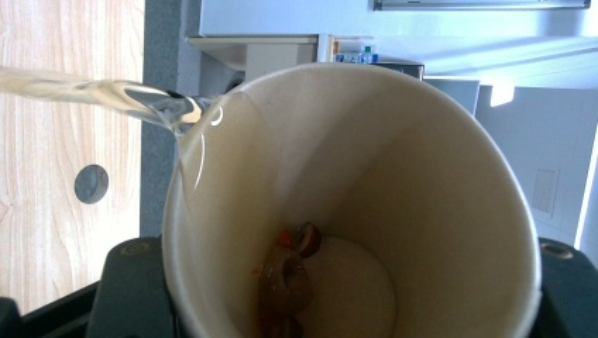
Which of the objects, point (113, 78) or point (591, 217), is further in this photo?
point (591, 217)

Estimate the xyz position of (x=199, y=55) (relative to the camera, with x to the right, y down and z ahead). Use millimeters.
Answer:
(-528, -607, 1636)

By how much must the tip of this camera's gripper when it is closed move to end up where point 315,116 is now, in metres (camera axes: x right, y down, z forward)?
(-0.003, -0.023, -0.015)

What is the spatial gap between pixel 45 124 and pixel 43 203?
8.4 centimetres

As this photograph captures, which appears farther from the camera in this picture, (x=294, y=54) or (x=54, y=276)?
(x=294, y=54)

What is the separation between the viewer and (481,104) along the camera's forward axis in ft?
6.699

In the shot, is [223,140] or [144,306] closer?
[144,306]

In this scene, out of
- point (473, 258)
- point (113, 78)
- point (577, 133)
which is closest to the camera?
point (473, 258)

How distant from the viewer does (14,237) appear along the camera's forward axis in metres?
0.302

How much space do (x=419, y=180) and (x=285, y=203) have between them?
2.25 inches

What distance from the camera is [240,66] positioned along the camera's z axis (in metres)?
1.931

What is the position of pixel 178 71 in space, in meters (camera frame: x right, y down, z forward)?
(-0.576, -0.471, 1.469)

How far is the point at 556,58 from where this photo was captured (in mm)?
1458

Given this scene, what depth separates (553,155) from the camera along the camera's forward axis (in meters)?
1.877

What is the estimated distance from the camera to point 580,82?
5.707 feet

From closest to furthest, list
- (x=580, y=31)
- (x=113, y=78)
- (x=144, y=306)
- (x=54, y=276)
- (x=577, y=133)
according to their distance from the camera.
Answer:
(x=144, y=306) < (x=54, y=276) < (x=113, y=78) < (x=580, y=31) < (x=577, y=133)

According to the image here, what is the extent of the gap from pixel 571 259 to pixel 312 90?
2.89 inches

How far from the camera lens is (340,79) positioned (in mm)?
90

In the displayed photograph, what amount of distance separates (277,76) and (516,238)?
0.070 metres

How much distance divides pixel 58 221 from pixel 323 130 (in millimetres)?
375

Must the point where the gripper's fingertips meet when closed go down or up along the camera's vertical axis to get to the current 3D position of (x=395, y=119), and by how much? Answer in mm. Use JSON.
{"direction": "up", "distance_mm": 22}

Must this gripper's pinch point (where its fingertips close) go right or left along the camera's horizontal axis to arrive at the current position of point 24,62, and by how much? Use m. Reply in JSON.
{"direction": "left", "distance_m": 0.273}

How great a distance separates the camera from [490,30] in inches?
49.92

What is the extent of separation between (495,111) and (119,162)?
2.266 metres

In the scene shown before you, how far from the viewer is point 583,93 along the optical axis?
5.743 ft

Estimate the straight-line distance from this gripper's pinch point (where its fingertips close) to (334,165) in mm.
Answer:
12

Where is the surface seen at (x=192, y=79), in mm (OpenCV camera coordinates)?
(-553, -467, 1598)
